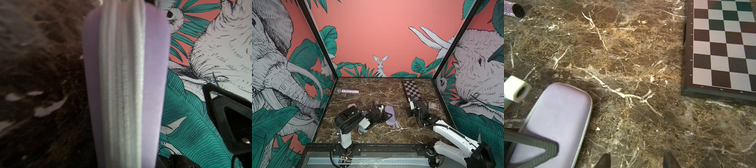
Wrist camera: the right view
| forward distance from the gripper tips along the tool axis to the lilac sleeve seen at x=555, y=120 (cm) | 8 |
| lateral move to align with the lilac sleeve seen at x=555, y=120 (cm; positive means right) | -12 |
